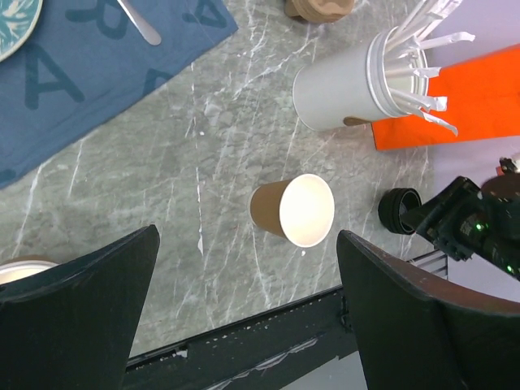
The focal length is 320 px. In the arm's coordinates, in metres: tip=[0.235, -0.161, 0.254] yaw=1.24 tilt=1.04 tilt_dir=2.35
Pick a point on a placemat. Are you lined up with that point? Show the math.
Placemat: pixel (85, 65)
Where the gripper would land if it went straight down: (119, 212)
Error right in the picture ~ -0.036 m
Error up in the picture ~ 0.149 m
Picture right, in the arm's axes = (cos(yaw), sin(yaw)) = (cos(1.24), sin(1.24)) = (0.325, 0.946)
Picture up, in the arm's axes = (-sin(yaw), cos(yaw)) = (-0.946, 0.325)
Move = error right * picture right + error up * picture up = -0.036 * (0.325, 0.946) + 0.149 * (-0.946, 0.325) = (-0.153, 0.014) m
New position = tip + move = (0.235, -0.161) + (-0.153, 0.014) = (0.082, -0.147) m
Length of the move = sqrt((-0.153)**2 + 0.014**2) = 0.154 m
Lined up (within 0.02 m)? 0.154 >= 0.02, so no
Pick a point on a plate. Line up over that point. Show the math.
Plate: pixel (19, 14)
Where the gripper would land if it went straight down: (119, 212)
Error right in the picture ~ -0.089 m
Error up in the picture ~ 0.173 m
Picture right, in the arm's axes = (cos(yaw), sin(yaw)) = (cos(1.24), sin(1.24)) = (0.325, 0.946)
Picture up, in the arm's axes = (-sin(yaw), cos(yaw)) = (-0.946, 0.325)
Move = error right * picture right + error up * picture up = -0.089 * (0.325, 0.946) + 0.173 * (-0.946, 0.325) = (-0.193, -0.028) m
New position = tip + move = (0.235, -0.161) + (-0.193, -0.028) = (0.042, -0.189) m
Length of the move = sqrt((-0.193)**2 + (-0.028)**2) = 0.195 m
Lined up before moving (within 0.02 m)? 0.195 >= 0.02, so no
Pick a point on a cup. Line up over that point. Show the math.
Cup: pixel (293, 209)
Where the gripper would land if it went straight down: (119, 212)
Error right in the picture ~ 0.195 m
Error up in the picture ~ 0.004 m
Picture right, in the arm's axes = (cos(yaw), sin(yaw)) = (cos(1.24), sin(1.24)) = (0.325, 0.946)
Picture up, in the arm's axes = (-sin(yaw), cos(yaw)) = (-0.946, 0.325)
Move = error right * picture right + error up * picture up = 0.195 * (0.325, 0.946) + 0.004 * (-0.946, 0.325) = (0.060, 0.186) m
New position = tip + move = (0.235, -0.161) + (0.060, 0.186) = (0.295, 0.025) m
Length of the move = sqrt(0.060**2 + 0.186**2) = 0.195 m
Lined up before moving (within 0.02 m)? 0.195 >= 0.02, so no
